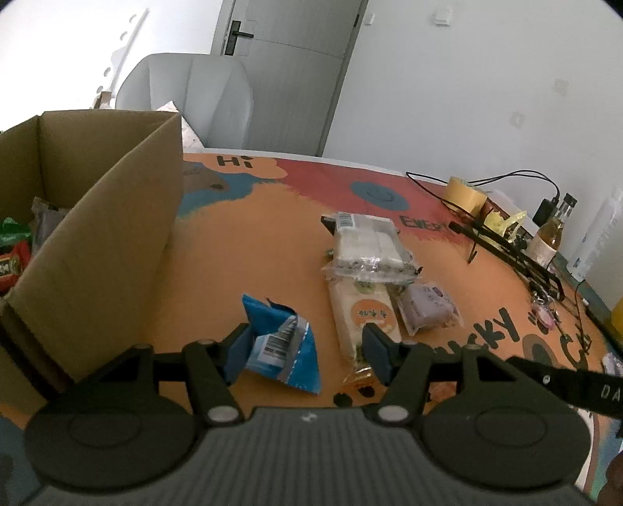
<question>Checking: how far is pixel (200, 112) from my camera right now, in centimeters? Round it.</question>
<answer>84</answer>
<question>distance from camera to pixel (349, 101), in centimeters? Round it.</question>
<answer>163</answer>
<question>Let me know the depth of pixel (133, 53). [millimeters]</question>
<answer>1133</answer>
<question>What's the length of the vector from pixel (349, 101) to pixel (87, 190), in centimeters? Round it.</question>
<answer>177</answer>
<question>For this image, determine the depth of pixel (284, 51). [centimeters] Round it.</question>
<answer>145</answer>
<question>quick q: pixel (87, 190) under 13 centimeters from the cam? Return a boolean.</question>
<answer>False</answer>
